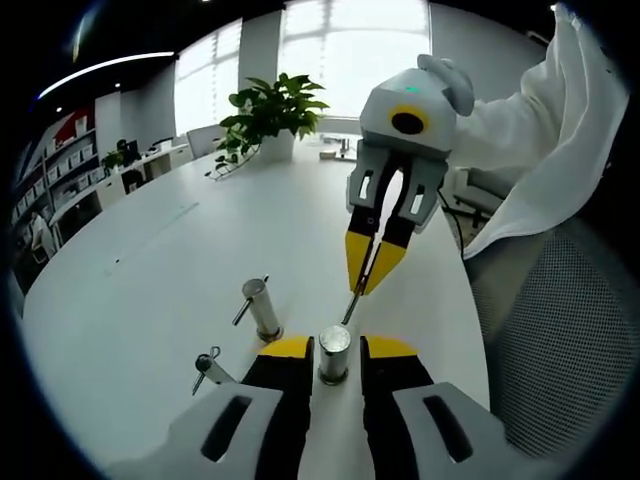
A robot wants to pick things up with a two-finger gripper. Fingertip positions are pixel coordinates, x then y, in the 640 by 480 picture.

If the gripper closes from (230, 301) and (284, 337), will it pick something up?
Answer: Yes

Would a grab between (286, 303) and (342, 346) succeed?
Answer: No

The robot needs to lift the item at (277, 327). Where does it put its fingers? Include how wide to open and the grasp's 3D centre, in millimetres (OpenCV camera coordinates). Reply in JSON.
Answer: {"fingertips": [[237, 296], [277, 339]], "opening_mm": 62, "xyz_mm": [-67, 62, 164]}

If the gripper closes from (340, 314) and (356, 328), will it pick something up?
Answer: Yes

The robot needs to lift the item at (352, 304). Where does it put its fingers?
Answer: [[337, 312], [359, 330]]

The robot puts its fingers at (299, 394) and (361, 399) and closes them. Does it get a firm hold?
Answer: No

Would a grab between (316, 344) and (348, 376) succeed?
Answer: Yes

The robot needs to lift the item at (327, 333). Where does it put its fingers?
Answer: [[305, 357], [361, 360]]

